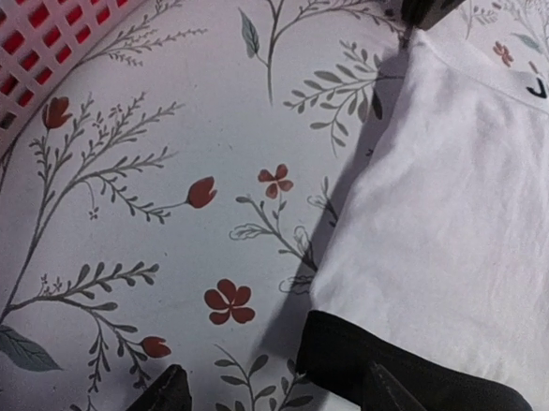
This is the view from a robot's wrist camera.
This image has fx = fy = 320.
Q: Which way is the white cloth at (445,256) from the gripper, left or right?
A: Right
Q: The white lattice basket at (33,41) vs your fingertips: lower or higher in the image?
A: Higher
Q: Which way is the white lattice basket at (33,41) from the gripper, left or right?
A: Left
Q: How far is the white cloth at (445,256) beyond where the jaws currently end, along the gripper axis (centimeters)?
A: About 3.6 cm
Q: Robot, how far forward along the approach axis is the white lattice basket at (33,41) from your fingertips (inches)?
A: About 0.9 in
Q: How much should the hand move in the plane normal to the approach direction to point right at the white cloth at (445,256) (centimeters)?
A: 6.8 cm right and 2.4 cm up
